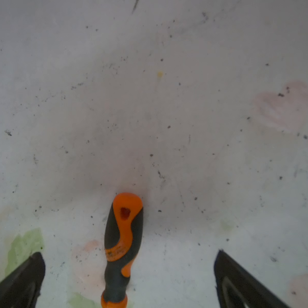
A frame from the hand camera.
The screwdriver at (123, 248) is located 0.017m from the end effector's fingertips.
